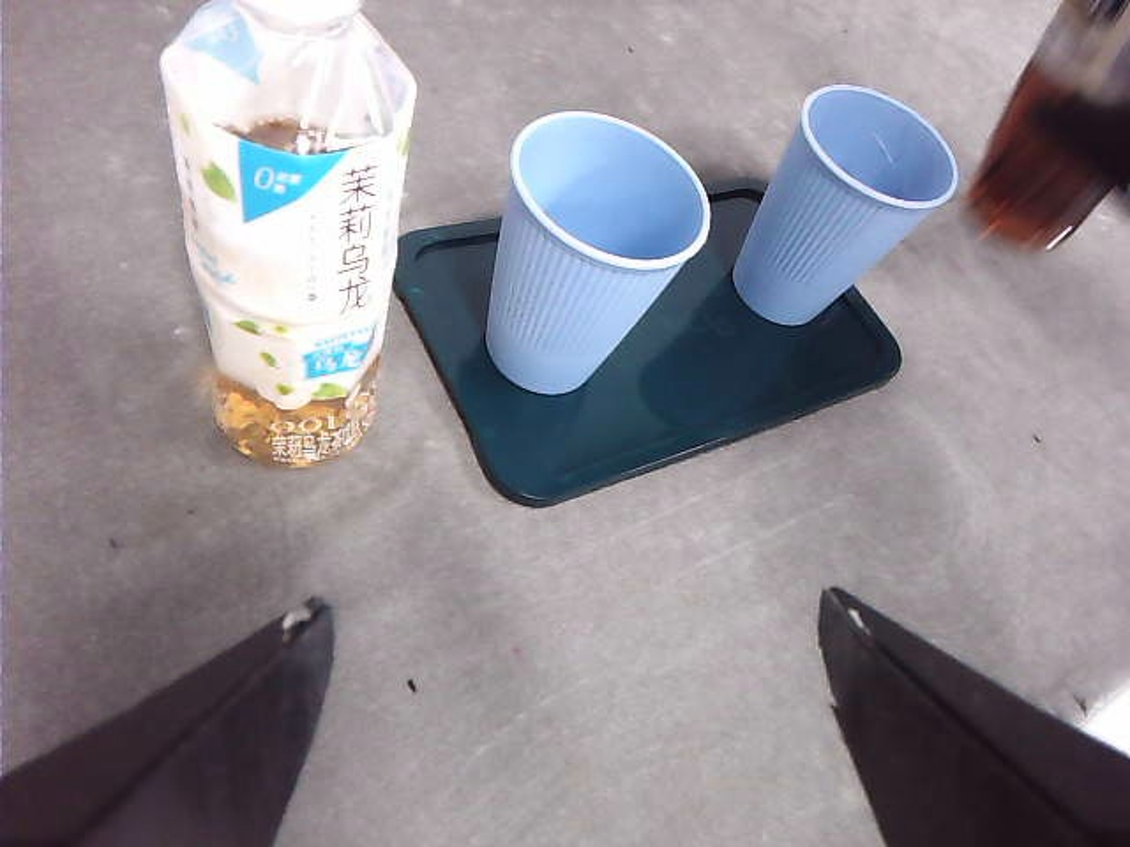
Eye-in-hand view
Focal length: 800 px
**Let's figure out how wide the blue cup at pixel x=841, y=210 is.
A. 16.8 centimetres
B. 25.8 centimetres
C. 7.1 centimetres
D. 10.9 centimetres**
C.

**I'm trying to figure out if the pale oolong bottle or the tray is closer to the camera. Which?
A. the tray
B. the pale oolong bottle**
B.

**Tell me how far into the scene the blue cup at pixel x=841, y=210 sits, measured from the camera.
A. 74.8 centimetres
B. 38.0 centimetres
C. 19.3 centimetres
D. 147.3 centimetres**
B.

